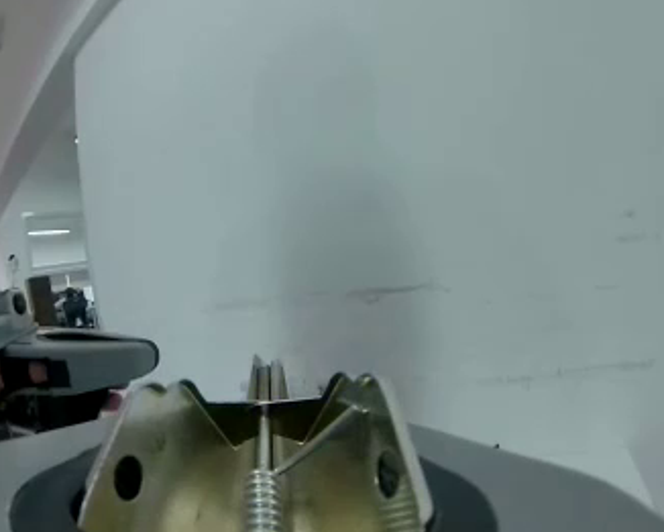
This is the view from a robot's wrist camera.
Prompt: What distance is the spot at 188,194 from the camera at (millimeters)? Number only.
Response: 642

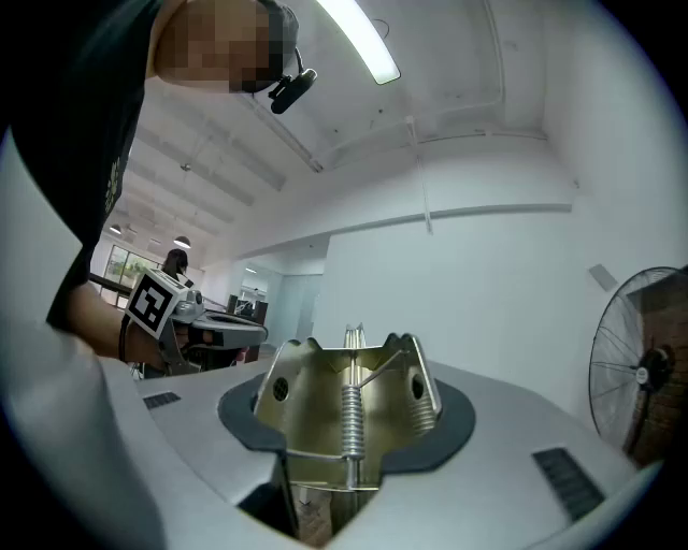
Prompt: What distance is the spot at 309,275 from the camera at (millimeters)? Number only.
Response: 4752

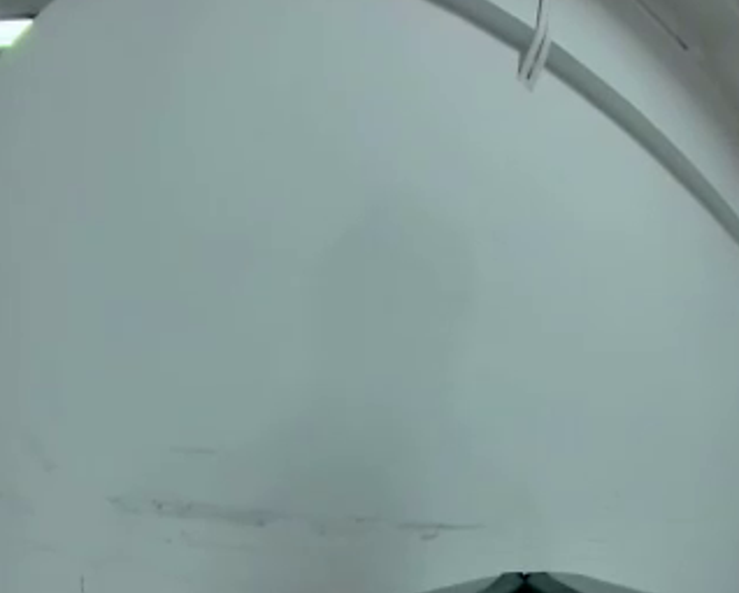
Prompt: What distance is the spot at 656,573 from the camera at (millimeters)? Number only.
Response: 415

